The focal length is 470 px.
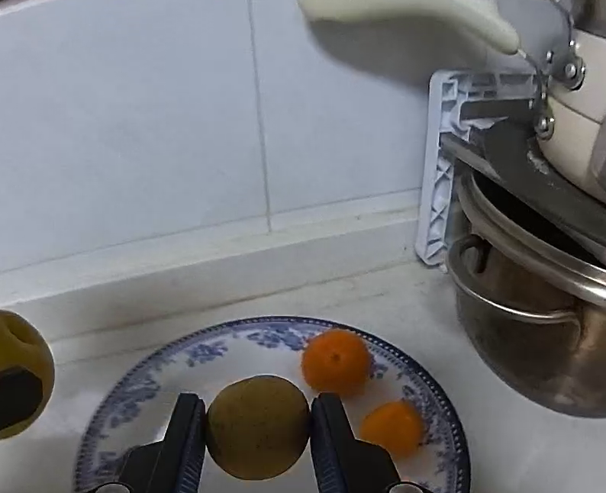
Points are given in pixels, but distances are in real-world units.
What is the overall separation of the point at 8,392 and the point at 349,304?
0.263m

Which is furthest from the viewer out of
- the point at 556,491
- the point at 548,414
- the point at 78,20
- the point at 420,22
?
the point at 420,22

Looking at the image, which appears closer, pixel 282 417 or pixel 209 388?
pixel 282 417

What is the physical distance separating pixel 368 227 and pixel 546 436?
0.201 metres

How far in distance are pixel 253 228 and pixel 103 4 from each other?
0.619 ft

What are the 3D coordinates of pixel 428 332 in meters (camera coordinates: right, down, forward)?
(0.090, 0.060, 0.321)

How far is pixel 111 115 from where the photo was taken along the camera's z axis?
0.879ft

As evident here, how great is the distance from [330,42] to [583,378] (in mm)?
258

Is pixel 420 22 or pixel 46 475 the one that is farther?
pixel 420 22

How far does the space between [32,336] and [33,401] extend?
0.090ft

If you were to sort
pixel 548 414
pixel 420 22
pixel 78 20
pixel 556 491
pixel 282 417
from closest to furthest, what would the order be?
pixel 282 417 → pixel 556 491 → pixel 78 20 → pixel 548 414 → pixel 420 22

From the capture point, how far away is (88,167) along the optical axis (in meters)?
0.280

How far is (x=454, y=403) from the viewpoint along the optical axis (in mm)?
268

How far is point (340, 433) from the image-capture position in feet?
0.310

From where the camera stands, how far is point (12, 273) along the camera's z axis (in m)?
0.296

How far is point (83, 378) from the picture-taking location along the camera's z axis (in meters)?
0.290

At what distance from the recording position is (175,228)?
324mm

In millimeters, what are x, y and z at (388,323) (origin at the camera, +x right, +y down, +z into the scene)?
(61, 54, 330)

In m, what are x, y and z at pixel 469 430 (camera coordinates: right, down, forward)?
(0.100, 0.106, 0.250)

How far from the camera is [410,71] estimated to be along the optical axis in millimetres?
316

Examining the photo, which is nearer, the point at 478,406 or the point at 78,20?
the point at 78,20

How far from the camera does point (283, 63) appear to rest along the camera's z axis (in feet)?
0.941

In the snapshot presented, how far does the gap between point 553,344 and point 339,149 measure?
7.67 inches
